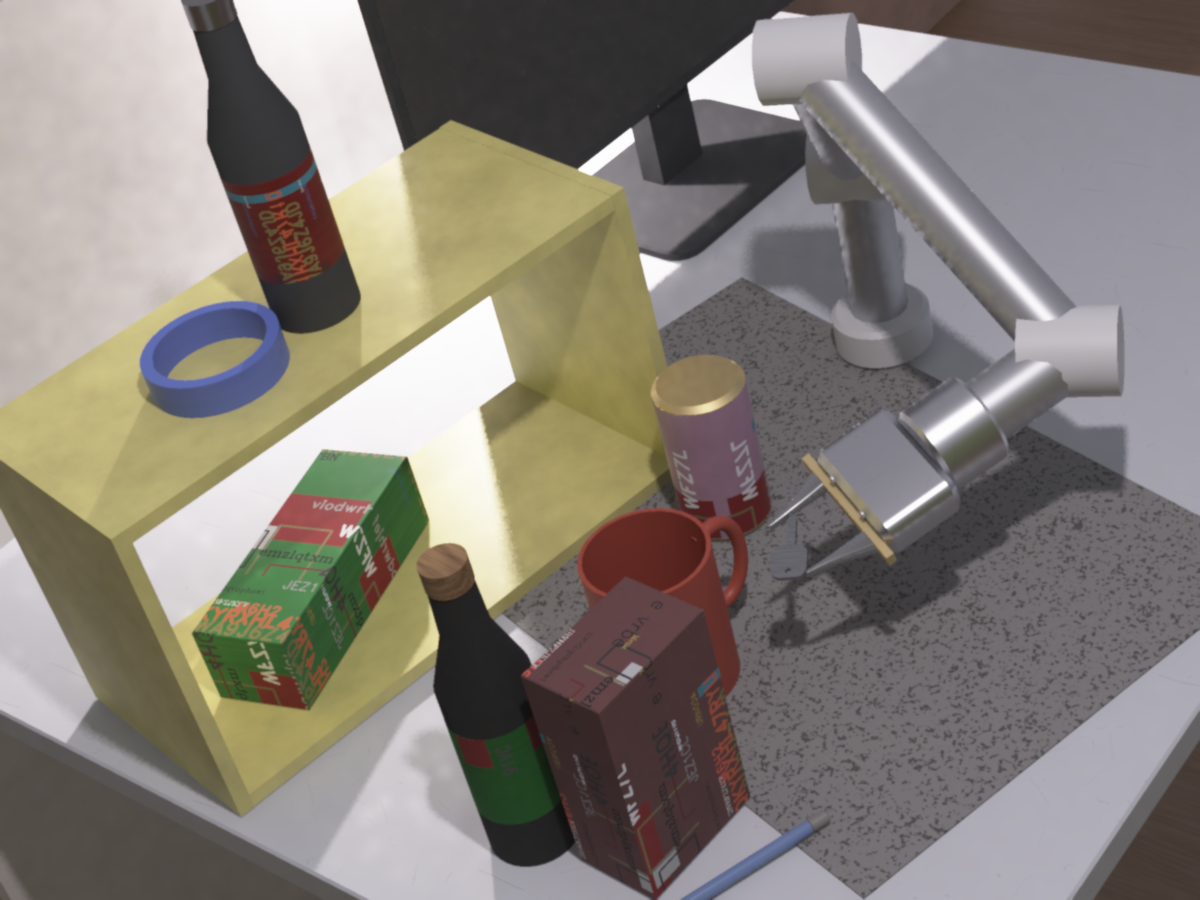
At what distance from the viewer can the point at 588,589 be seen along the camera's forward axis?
135.7 cm

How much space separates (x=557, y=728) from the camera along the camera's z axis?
123.7 centimetres

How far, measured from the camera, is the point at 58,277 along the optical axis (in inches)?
66.54

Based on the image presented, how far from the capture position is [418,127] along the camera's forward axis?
5.415ft

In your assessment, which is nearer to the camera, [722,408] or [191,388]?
[191,388]

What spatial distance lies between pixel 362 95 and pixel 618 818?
34.07 inches

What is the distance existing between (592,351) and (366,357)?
0.273 m

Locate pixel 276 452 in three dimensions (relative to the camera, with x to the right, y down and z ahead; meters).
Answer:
(-0.261, 0.002, 1.734)

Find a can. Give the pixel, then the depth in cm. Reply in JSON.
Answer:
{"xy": [712, 441], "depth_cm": 147.1}

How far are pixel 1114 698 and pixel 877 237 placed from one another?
16.37 inches

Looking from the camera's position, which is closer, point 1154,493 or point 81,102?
point 1154,493

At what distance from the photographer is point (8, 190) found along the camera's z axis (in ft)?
5.357

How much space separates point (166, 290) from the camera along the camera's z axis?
70.10 inches

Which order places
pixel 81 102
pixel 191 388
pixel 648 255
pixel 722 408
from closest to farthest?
1. pixel 191 388
2. pixel 722 408
3. pixel 81 102
4. pixel 648 255

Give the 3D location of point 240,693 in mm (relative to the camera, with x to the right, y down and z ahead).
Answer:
(-248, 168, 1485)

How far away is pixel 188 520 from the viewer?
168.9 cm

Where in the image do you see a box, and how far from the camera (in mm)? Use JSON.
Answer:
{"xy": [638, 735], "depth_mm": 1226}

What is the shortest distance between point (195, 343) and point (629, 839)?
43.7cm

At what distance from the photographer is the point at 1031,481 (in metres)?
1.510
